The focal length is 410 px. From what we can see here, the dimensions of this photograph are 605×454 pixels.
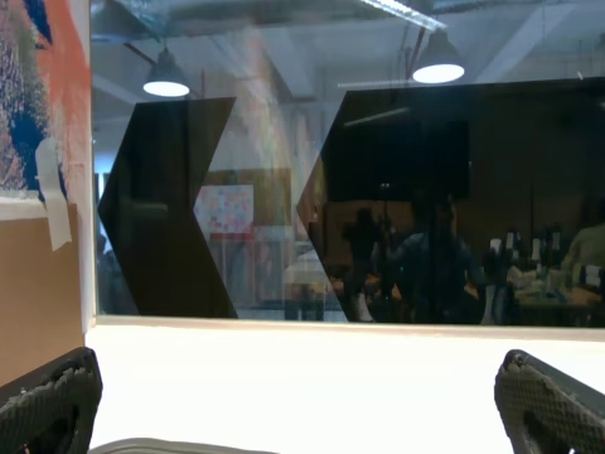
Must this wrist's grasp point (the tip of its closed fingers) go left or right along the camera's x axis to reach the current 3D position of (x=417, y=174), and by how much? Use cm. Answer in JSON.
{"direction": "right", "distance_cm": 19.9}

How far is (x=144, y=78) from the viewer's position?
76.7cm

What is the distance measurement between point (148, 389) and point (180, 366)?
8.1 cm

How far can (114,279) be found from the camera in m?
0.808

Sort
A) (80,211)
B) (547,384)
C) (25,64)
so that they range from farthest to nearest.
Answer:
1. (80,211)
2. (25,64)
3. (547,384)

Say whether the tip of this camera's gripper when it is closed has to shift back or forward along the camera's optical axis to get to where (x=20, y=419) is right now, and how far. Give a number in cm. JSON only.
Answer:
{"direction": "back", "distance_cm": 2.5}

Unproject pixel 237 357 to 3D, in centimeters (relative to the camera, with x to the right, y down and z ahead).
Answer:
(-11.8, 23.7, 74.2)

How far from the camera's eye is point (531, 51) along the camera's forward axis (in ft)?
2.180

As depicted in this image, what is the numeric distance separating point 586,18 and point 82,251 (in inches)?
37.60

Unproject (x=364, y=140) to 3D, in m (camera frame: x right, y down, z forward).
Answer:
(0.108, -0.149, 0.711)

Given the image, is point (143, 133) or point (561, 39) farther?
point (143, 133)

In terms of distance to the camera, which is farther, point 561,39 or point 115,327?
point 115,327

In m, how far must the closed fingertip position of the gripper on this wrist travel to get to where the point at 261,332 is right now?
0.675

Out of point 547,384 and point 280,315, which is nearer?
point 547,384

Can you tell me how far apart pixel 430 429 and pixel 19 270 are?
28.05 inches

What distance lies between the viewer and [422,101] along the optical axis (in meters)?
0.693

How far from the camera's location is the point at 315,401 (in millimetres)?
716

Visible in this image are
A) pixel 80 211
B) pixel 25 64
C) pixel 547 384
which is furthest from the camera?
pixel 80 211

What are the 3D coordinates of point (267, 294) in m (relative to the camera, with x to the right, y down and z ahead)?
(-0.064, 0.125, 0.759)

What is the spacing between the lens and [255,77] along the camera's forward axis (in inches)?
28.84

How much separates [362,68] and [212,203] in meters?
0.359

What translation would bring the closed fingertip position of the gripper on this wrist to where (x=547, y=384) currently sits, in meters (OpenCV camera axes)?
(0.049, -0.004, -0.017)

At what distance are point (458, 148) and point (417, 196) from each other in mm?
103

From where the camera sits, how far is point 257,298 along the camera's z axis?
76.3 centimetres

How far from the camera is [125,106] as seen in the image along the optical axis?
0.778m

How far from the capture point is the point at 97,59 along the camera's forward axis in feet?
2.560

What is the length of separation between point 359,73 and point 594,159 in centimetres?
40.5
